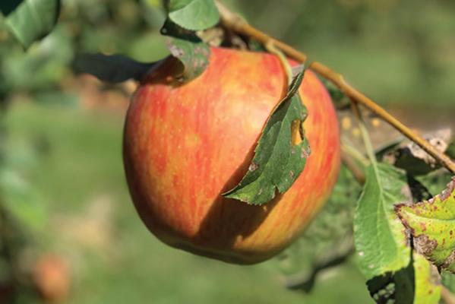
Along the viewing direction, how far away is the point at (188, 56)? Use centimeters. About 45.7 centimetres
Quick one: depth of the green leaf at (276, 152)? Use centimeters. About 42.4 centimetres
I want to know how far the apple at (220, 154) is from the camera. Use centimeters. About 44.9 centimetres
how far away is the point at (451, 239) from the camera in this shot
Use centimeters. About 40.7 centimetres
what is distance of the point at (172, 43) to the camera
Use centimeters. About 46.0 centimetres
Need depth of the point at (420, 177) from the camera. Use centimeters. About 50.9 centimetres
